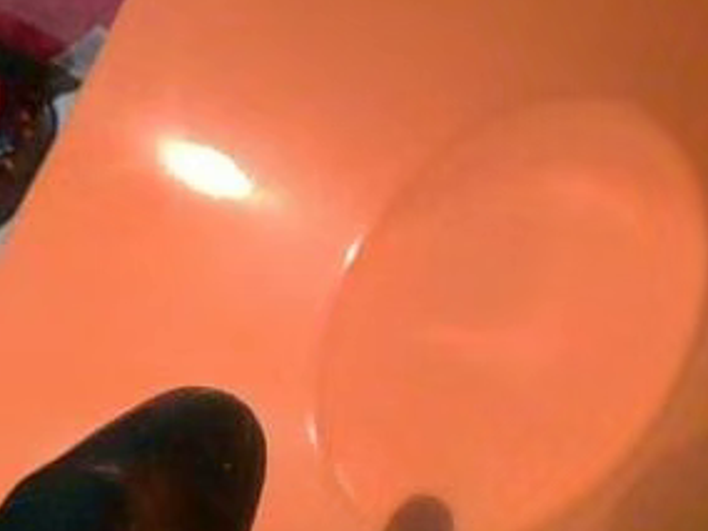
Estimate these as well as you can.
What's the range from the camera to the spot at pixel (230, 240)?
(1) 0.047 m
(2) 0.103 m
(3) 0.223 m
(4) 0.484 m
3
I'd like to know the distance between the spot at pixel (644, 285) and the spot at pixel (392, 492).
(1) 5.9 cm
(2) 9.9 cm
1
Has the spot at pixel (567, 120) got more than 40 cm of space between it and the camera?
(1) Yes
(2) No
2
